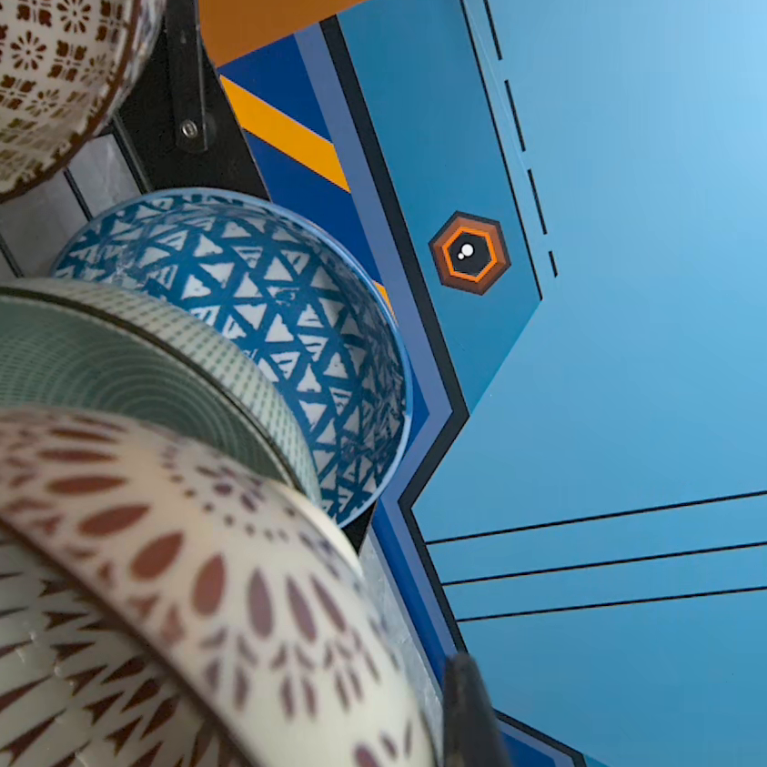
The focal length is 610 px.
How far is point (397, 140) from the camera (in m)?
0.34
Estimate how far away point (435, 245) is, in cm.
35.7
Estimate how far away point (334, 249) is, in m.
0.17
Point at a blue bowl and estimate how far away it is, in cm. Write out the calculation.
Location: (212, 251)
Edges: (128, 201), (406, 441)
Apparent size = sqrt((406 - 128)^2 + (441 - 201)^2) = 367 px
Physical size ≈ 10.1 cm
Distance from the camera = focal length * physical size / apparent size = 610 * 10.1 / 367 = 16.8 cm
